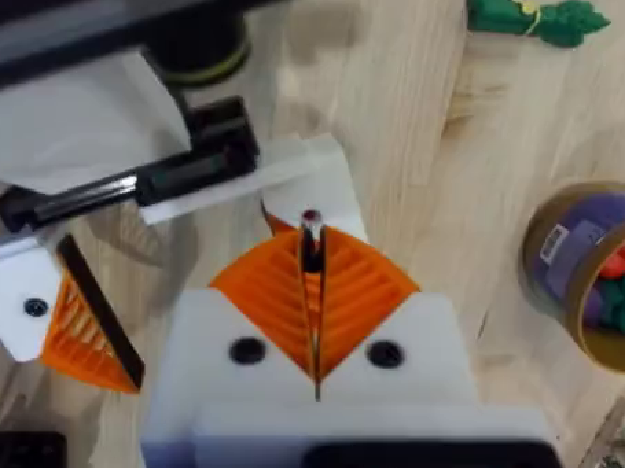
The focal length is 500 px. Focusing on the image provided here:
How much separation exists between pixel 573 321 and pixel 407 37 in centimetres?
24.8

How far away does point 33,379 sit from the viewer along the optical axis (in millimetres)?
437

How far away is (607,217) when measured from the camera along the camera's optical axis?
384 millimetres

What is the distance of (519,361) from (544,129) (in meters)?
0.238

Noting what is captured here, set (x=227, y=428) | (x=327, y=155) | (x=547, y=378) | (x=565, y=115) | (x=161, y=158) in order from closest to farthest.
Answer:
(x=227, y=428) → (x=161, y=158) → (x=327, y=155) → (x=565, y=115) → (x=547, y=378)

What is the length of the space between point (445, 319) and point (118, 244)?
324 millimetres

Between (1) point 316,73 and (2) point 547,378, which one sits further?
(2) point 547,378

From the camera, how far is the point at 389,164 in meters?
0.411

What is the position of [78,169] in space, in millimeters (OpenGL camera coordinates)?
(-77, 21, -165)

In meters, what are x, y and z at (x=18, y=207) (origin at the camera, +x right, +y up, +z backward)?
(-0.109, 0.010, -0.185)

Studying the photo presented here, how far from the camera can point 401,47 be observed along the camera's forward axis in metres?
0.376

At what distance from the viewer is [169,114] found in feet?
0.538

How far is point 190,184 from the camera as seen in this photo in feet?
0.628

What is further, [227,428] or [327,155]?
[327,155]

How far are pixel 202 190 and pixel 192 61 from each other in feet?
0.371

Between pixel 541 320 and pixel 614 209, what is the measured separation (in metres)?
0.154

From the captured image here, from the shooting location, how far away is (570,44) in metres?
0.385

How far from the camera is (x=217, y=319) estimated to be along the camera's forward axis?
15.1 cm

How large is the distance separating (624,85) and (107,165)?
425 mm

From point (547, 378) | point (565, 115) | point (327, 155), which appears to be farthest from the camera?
point (547, 378)

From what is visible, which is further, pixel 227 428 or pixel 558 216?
pixel 558 216

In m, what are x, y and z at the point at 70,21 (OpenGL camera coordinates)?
(-0.034, 0.030, -0.069)

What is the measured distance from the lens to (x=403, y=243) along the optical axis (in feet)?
1.449
